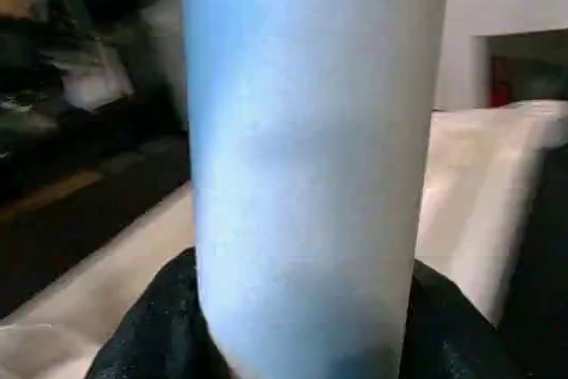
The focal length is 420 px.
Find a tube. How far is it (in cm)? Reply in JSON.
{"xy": [312, 63], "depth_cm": 5.7}
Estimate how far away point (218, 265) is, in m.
0.07
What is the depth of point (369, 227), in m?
0.07
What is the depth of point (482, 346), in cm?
7.0
